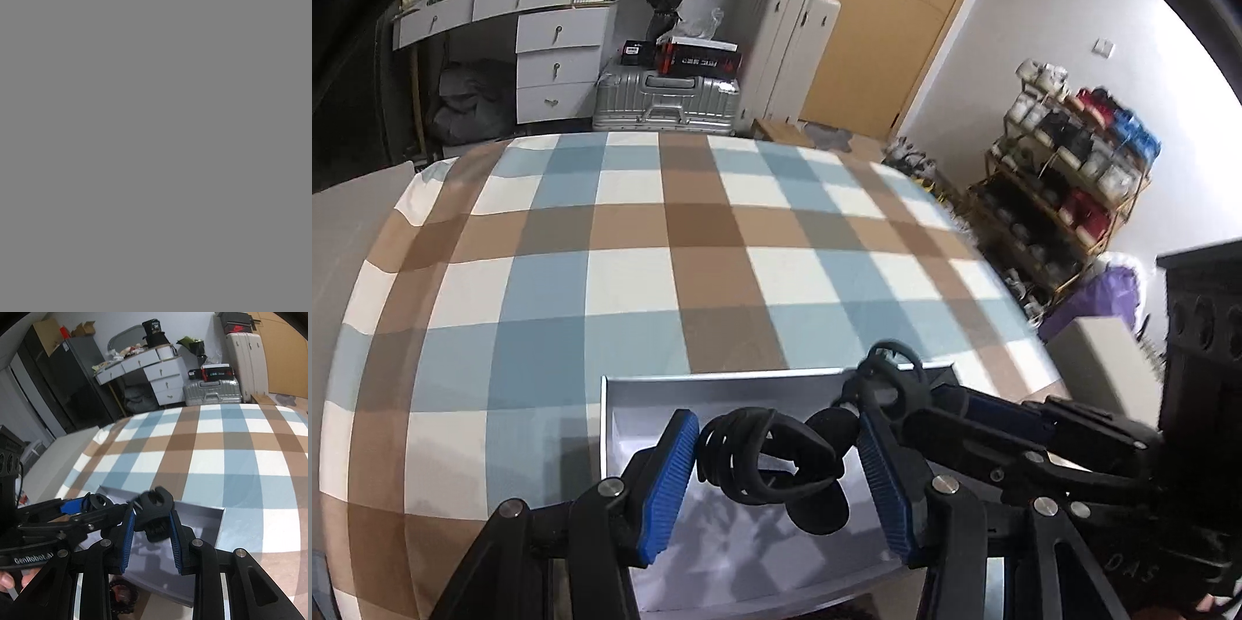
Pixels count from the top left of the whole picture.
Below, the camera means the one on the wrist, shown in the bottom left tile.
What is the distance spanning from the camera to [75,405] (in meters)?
1.829

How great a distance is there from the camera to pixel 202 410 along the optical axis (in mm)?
408

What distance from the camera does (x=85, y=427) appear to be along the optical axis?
7.109ft

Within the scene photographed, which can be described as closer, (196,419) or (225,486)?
(225,486)

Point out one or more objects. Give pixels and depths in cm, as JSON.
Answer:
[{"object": "checked cloth", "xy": [230, 458], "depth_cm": 24.3}]

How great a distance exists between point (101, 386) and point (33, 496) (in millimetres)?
1690

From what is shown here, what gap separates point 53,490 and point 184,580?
0.411 meters

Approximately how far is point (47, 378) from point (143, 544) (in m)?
2.593

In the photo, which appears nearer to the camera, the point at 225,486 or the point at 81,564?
the point at 81,564

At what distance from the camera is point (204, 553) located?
6.3 cm

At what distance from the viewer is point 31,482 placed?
43.2cm

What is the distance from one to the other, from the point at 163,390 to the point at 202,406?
3.633ft

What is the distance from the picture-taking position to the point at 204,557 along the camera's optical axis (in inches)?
2.38

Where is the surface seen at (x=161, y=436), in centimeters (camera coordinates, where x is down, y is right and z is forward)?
(-7.6, 2.0, 37.2)

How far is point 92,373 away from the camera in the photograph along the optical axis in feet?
4.764

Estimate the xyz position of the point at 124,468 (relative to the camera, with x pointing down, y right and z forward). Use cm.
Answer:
(0.6, -6.9, 33.3)

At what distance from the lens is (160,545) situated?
178 millimetres

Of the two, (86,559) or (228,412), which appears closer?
(86,559)
